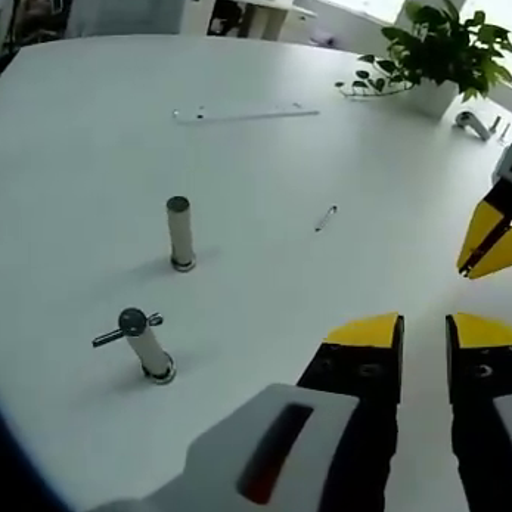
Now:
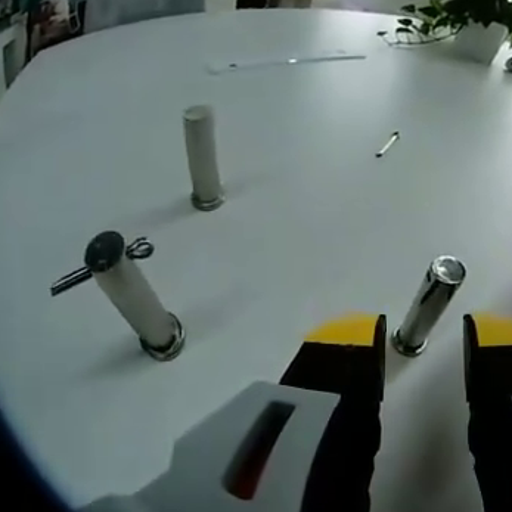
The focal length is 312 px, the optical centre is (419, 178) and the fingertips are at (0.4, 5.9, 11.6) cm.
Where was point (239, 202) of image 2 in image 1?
[210, 267]
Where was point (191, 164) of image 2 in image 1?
[171, 235]
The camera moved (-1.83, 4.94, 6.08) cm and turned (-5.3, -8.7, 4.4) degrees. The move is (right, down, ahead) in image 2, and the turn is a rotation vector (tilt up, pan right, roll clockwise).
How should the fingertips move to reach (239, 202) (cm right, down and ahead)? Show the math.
In image 1: (210, 267)
Lens distortion: too large to triangulate
Estimated depth ≈ 18.5 cm
Right of the camera ≈ -12.1 cm
Down from the camera ≈ 1.6 cm
From the fingertips = (right, down, depth) − fingertips = (-12.1, 1.6, 18.5) − (0.4, 5.9, 11.6) = (-12.5, -4.3, 6.9) cm
Between the fingers? no
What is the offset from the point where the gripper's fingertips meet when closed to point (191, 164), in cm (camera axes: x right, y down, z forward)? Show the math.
In image 1: (171, 235)
Lens distortion: too large to triangulate
Estimated depth ≈ 15.2 cm
Right of the camera ≈ -13.8 cm
Down from the camera ≈ -0.9 cm
From the fingertips = (right, down, depth) − fingertips = (-13.8, -0.9, 15.2) − (0.4, 5.9, 11.6) = (-14.2, -6.8, 3.6) cm
Between the fingers? no
